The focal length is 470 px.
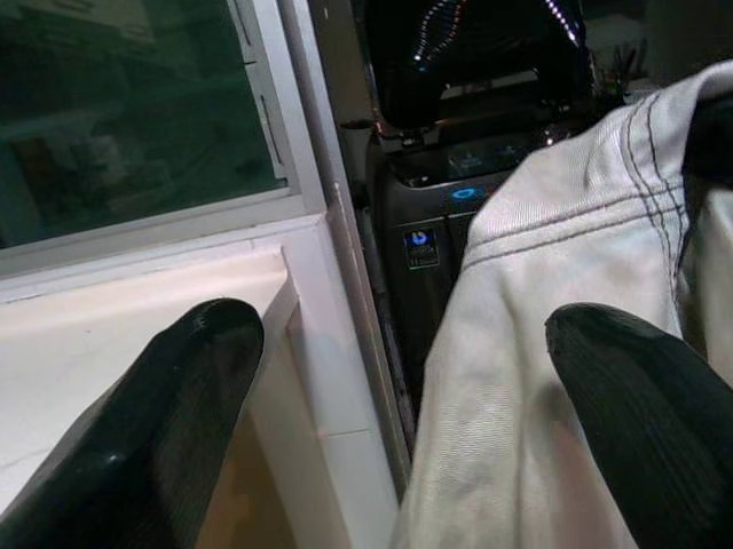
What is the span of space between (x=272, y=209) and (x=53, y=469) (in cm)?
45.5

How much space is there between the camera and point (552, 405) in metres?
0.108

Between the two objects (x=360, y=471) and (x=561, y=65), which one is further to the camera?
(x=561, y=65)

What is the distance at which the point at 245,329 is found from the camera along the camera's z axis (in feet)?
0.305

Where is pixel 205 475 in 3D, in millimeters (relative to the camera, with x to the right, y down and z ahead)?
(-27, 33, 75)

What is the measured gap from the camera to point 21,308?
522 millimetres

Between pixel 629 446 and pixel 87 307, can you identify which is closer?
pixel 629 446

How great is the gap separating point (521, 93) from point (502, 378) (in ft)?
2.934

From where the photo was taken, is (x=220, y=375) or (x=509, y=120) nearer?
(x=220, y=375)

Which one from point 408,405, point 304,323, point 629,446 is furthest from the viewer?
point 408,405

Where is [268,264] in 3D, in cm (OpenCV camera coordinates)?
(-10.8, -1.0, 49.1)

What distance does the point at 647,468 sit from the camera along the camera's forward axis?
0.231ft

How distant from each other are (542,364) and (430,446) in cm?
3.6

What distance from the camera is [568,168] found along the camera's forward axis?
12.5cm

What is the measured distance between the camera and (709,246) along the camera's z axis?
0.115 m

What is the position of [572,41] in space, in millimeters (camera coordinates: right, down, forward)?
(369, -427, 846)

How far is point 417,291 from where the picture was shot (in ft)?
2.057

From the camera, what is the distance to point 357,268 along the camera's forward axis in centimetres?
52.6

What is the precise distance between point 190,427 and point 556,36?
3.169 feet

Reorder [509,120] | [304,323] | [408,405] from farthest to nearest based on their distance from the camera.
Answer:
[509,120], [408,405], [304,323]

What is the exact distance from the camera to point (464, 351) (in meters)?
0.123

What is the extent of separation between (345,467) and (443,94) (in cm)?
69.3
